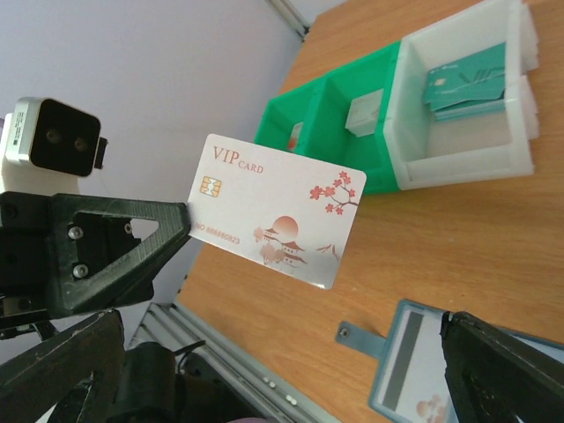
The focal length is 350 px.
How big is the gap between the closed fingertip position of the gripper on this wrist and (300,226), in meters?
0.07

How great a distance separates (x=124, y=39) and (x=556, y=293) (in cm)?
71.2

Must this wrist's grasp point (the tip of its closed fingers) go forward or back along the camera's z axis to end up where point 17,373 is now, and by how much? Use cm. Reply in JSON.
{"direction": "back", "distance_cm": 3.3}

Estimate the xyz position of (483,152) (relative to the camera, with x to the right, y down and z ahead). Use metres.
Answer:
(0.181, -0.050, 0.306)

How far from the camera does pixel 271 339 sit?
0.44 m

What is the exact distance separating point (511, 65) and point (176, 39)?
597 millimetres

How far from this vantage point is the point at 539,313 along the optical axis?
0.861ft

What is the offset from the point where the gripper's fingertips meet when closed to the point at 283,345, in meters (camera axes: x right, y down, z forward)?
(0.004, 0.133, 0.326)

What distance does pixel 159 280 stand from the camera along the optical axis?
700 mm

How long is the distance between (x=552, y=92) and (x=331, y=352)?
34.3 centimetres

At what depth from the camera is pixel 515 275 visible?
0.28m

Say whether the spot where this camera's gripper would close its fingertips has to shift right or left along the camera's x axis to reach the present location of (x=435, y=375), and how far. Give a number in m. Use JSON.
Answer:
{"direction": "right", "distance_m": 0.128}

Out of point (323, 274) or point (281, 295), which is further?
point (281, 295)

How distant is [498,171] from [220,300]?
41.9cm

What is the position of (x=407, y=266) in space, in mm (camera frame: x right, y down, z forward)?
(132, 59, 356)

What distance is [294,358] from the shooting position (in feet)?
1.32

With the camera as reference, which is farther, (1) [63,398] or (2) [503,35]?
(2) [503,35]

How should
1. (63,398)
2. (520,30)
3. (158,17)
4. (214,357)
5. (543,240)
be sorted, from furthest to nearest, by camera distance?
(158,17), (214,357), (520,30), (543,240), (63,398)

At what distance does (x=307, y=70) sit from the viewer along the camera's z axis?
0.71 meters

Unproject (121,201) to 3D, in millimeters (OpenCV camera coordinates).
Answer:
(-84, -4, 184)

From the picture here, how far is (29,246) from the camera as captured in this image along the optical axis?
17.9cm

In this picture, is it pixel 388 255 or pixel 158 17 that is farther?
pixel 158 17

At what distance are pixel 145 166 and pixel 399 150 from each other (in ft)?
1.61

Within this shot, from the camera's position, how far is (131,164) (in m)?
0.65

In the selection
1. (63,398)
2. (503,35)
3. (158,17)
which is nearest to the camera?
(63,398)

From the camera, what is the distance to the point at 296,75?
0.73 meters

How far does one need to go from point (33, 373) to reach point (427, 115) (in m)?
0.44
